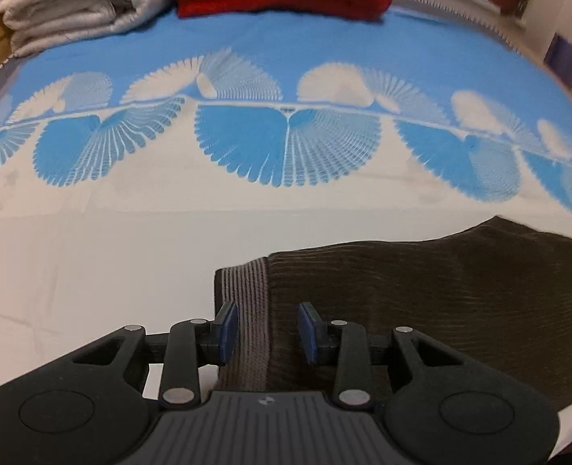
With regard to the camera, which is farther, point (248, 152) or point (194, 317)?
point (248, 152)

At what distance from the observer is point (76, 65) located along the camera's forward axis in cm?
48.0

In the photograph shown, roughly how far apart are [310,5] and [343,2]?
89mm

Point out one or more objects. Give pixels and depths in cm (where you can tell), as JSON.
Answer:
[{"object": "sheet", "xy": [116, 258], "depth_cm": 28.1}, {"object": "folded white blanket", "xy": [75, 4]}]

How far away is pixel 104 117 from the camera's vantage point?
0.39 meters

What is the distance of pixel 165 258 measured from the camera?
28.8 centimetres

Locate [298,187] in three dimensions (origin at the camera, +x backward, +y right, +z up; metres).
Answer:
(-0.348, 0.015, 0.053)

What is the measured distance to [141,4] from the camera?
494 millimetres

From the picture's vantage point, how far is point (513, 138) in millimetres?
470

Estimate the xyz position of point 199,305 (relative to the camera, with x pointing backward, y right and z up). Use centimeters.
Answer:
(-26.8, -8.1, -6.9)

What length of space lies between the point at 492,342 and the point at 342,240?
20.8 cm

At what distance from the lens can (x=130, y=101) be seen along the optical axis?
409 millimetres

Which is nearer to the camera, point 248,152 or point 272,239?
point 272,239

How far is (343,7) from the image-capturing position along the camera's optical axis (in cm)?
62.1

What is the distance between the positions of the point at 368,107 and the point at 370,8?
0.45 metres

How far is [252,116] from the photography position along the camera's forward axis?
1.323 ft

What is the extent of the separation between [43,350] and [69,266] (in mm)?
102

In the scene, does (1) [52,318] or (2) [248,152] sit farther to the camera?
(2) [248,152]
